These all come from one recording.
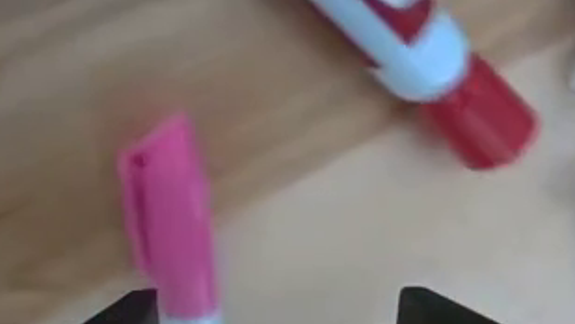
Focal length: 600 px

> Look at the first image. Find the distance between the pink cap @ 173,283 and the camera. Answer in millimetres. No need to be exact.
The z-distance from the camera to the pink cap @ 173,283 is 120 millimetres.
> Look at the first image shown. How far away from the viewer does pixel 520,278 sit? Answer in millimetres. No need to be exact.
The picture puts pixel 520,278 at a depth of 184 millimetres.
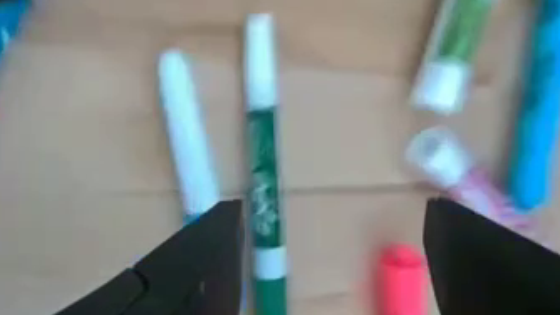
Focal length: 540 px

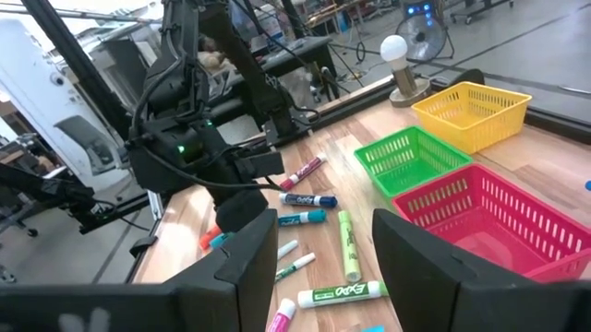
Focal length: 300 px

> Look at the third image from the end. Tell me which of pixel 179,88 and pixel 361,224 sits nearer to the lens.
Between pixel 179,88 and pixel 361,224, the lens is nearest to pixel 179,88.
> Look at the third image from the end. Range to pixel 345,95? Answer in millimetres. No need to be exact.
Pixel 345,95 lies at roughly 142 millimetres from the camera.
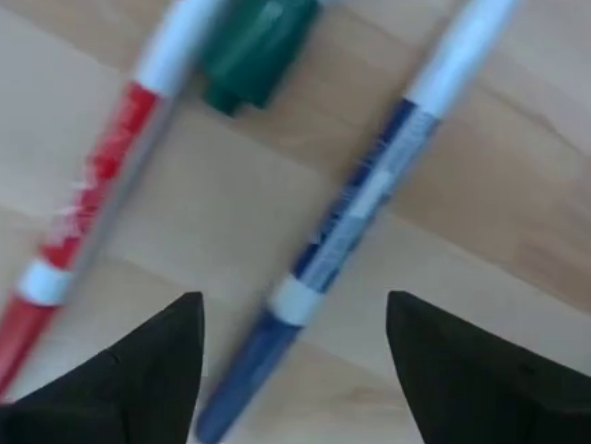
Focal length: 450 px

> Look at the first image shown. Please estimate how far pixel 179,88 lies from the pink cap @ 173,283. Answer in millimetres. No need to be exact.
Between pixel 179,88 and the pink cap @ 173,283, the distance is 40 millimetres.
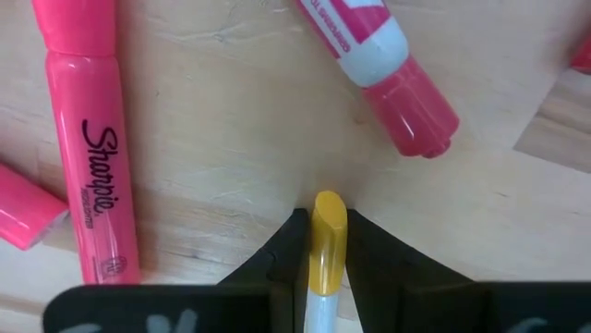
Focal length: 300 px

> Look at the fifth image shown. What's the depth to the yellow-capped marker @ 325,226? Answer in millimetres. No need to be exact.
The camera's distance to the yellow-capped marker @ 325,226 comes out to 93 millimetres.
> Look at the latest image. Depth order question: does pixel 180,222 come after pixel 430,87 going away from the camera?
yep
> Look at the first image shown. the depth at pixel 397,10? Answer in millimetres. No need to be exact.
Looking through the camera, pixel 397,10 is about 110 millimetres away.
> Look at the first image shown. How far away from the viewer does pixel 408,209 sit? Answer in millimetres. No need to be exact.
The picture puts pixel 408,209 at a depth of 159 millimetres.
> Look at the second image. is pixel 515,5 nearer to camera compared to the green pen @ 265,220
nope
